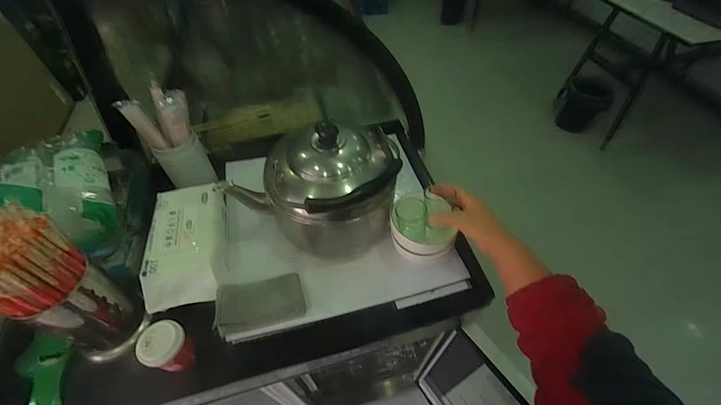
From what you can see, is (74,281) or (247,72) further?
(247,72)

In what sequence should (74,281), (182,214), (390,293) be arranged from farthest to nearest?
(390,293), (182,214), (74,281)

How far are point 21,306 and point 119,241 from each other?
325mm

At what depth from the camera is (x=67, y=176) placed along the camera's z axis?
50.7cm

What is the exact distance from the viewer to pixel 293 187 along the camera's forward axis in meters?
0.498

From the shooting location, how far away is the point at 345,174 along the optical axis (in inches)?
21.00

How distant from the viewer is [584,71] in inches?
89.17

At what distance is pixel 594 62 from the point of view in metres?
2.168

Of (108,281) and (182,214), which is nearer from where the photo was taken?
(108,281)

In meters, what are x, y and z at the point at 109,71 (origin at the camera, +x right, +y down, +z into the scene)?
(-0.469, -0.246, 0.603)

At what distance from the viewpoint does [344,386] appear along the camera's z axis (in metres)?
1.291

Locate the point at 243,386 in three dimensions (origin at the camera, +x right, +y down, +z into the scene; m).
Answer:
(-0.193, 0.303, 0.532)

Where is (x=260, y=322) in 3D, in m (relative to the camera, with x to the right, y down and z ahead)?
(-0.156, 0.187, 0.503)

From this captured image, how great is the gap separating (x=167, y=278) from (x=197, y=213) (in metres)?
0.117

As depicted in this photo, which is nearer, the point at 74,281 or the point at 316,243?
the point at 74,281

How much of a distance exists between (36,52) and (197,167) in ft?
7.483

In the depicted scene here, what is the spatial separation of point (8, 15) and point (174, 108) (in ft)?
7.394

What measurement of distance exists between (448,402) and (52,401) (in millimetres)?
1007

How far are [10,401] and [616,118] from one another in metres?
2.793

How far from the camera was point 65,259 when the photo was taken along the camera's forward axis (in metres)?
0.387

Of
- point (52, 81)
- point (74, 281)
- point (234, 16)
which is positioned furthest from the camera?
point (52, 81)

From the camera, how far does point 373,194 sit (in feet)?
1.682

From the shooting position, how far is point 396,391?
1227mm
